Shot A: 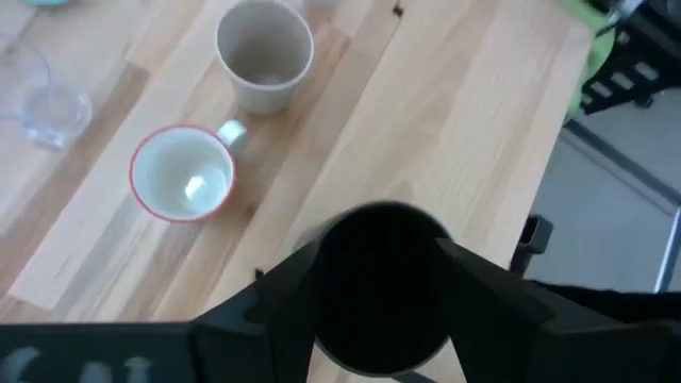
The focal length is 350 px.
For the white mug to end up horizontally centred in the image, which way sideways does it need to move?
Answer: Right
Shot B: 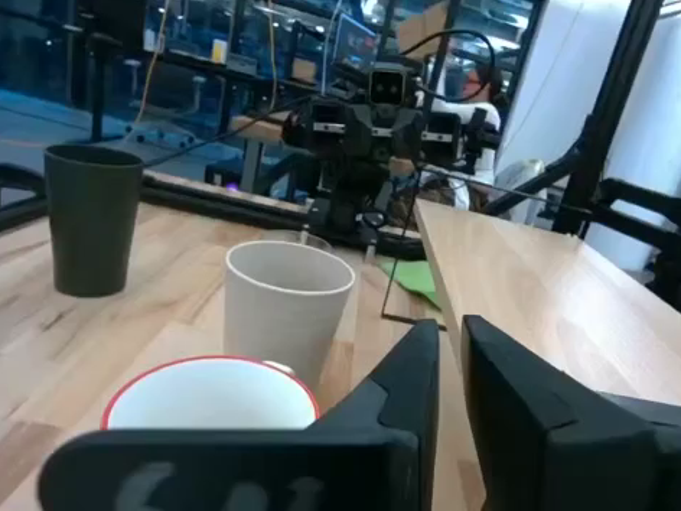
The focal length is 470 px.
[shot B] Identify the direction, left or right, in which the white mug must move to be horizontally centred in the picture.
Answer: Right
